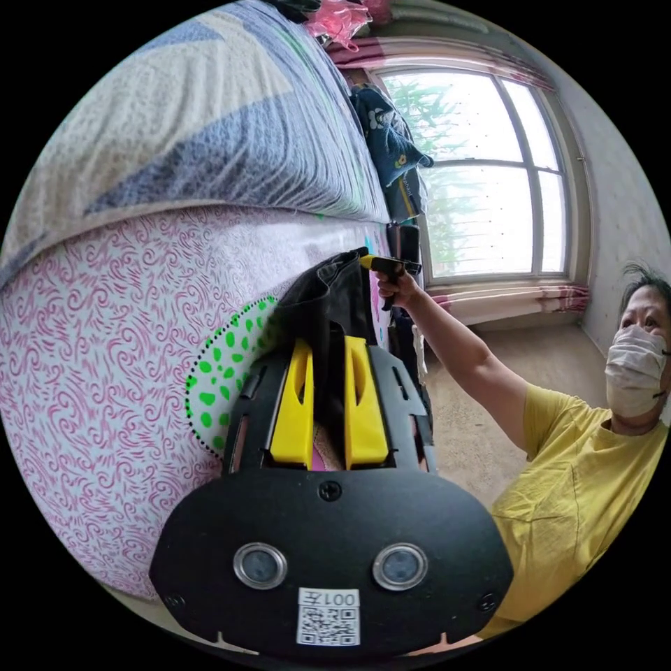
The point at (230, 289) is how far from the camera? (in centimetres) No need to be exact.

12

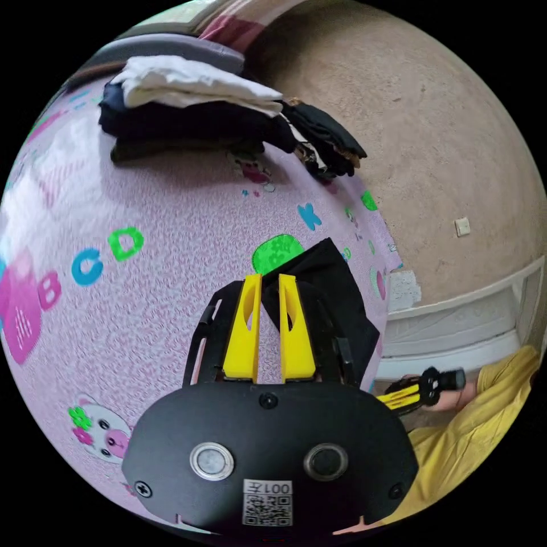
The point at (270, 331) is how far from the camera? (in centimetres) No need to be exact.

20

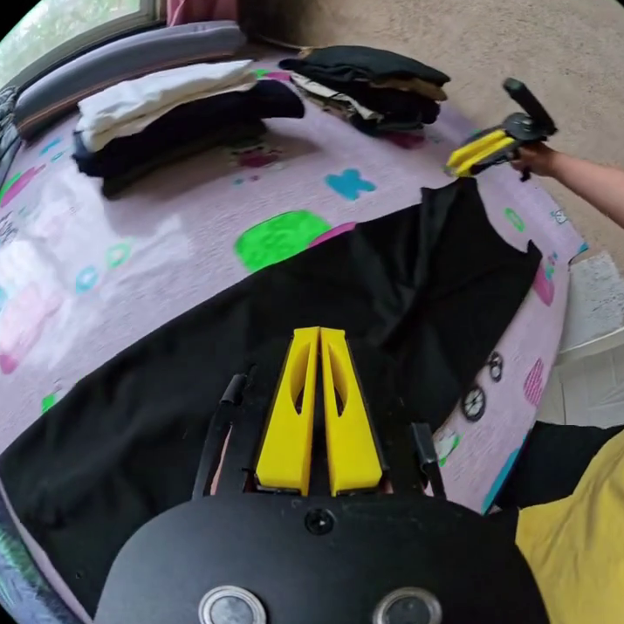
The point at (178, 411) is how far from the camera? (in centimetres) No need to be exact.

20

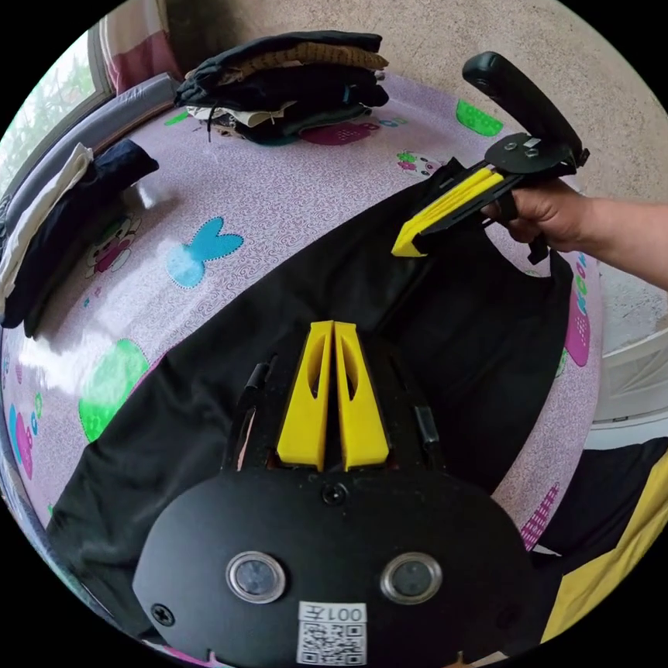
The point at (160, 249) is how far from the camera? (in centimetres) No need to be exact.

18

